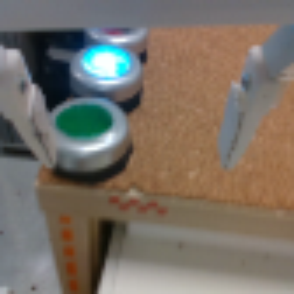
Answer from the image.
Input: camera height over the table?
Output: 9.3 in
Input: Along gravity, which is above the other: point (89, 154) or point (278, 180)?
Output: Point (89, 154)
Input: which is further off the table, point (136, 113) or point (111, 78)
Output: Point (111, 78)
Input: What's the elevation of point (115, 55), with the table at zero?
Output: 1.7 in
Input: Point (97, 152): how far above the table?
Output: 1.3 in
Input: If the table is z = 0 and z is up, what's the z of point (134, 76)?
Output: 1.4 in
